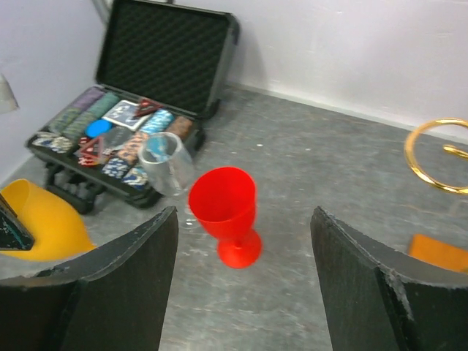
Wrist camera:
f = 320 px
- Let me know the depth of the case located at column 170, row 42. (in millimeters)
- 678 mm
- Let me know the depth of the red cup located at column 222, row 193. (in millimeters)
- 440 mm
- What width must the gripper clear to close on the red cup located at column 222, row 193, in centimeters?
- 6.9 cm
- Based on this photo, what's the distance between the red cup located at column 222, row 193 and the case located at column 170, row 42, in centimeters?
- 41.5 cm
